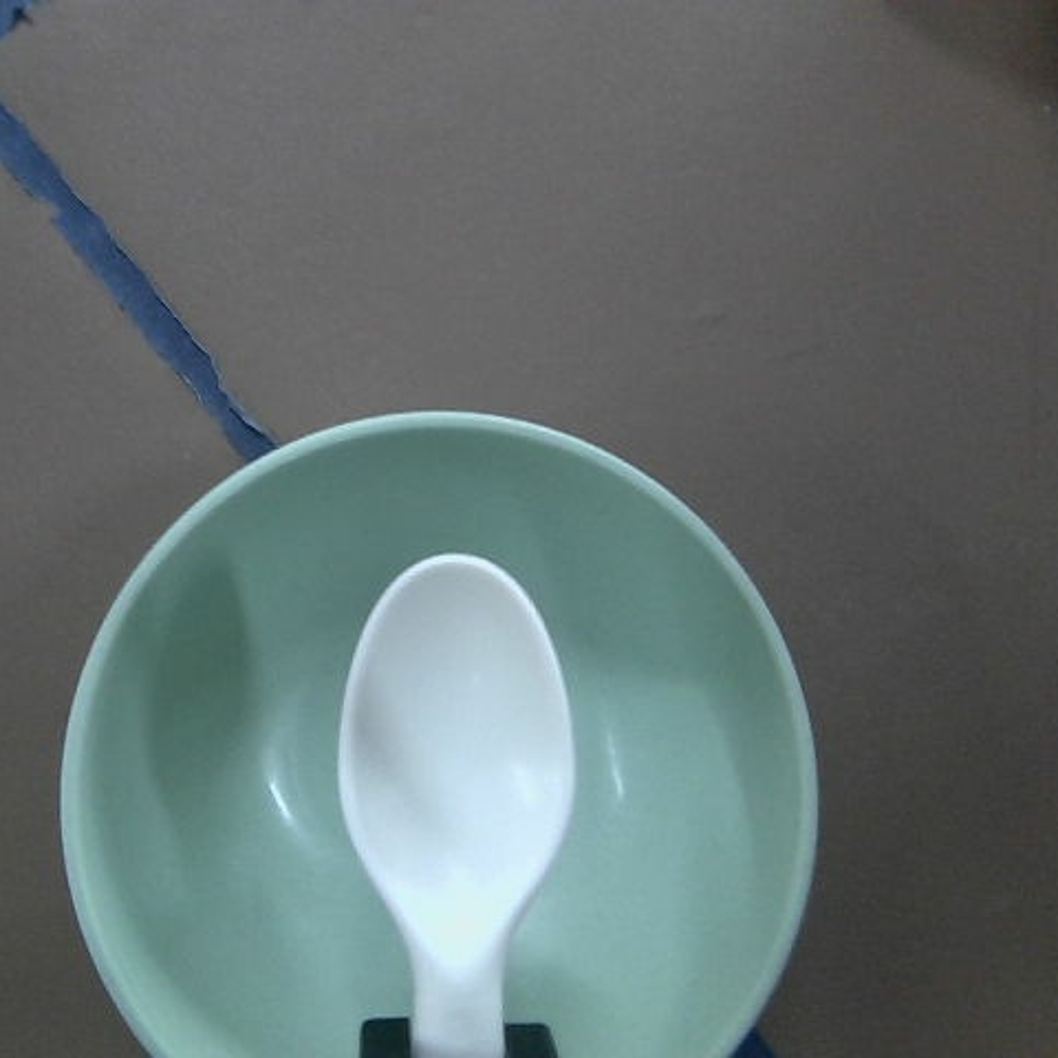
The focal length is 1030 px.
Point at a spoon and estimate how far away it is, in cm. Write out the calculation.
Pixel: (457, 721)
Endpoints: (342, 806), (569, 806)
Apparent size = 569 - 342 = 227 px
Real size ≈ 3.8 cm
Distance from the camera = focal length × real size / apparent size = 1030 × 3.8 / 227 = 17.2 cm
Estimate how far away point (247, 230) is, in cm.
24.4
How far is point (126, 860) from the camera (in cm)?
19.1
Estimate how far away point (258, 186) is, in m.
0.245
